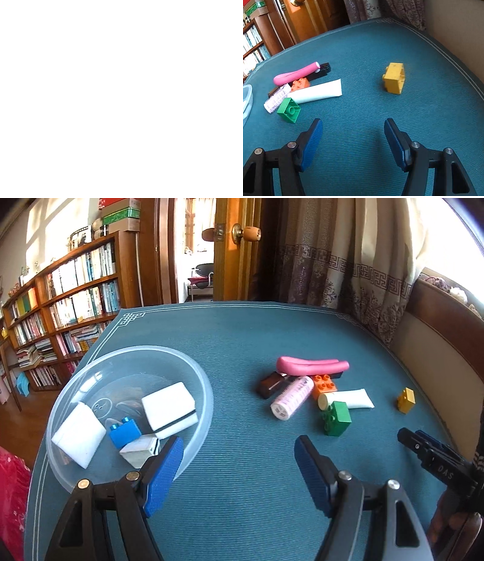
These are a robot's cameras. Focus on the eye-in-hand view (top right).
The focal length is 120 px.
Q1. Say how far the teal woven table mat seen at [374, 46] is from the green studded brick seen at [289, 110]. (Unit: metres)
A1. 0.237 m or so.

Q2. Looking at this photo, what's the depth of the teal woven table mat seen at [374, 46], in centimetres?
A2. Around 28.1 cm.

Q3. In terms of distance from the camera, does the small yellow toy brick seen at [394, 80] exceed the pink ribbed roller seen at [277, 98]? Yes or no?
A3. no

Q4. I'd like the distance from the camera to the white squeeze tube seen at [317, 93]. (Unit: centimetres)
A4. Maybe 18.9 cm.

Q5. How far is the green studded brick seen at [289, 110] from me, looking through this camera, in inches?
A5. The green studded brick seen at [289, 110] sits about 6.5 in away.

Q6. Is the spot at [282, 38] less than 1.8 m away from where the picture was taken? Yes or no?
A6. yes

